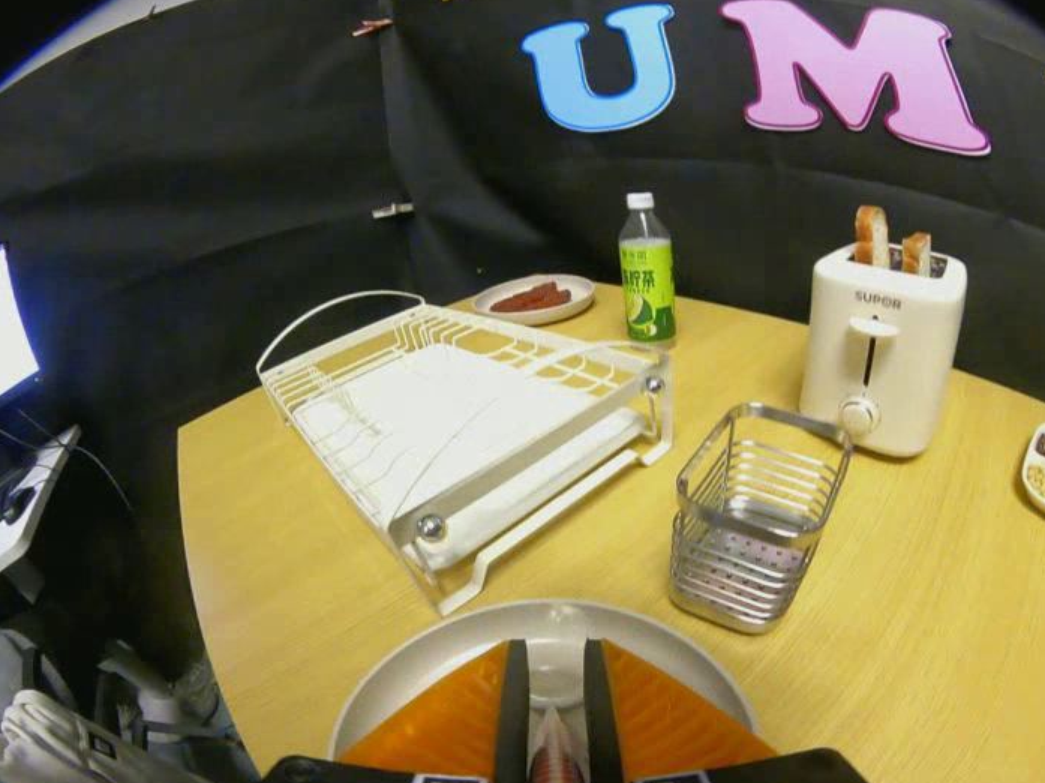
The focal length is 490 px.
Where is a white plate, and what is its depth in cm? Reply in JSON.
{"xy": [571, 285], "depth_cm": 79.3}
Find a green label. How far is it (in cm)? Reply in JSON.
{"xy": [645, 255], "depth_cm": 49.0}
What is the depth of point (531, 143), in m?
0.781
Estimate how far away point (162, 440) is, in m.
0.869
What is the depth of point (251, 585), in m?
0.319
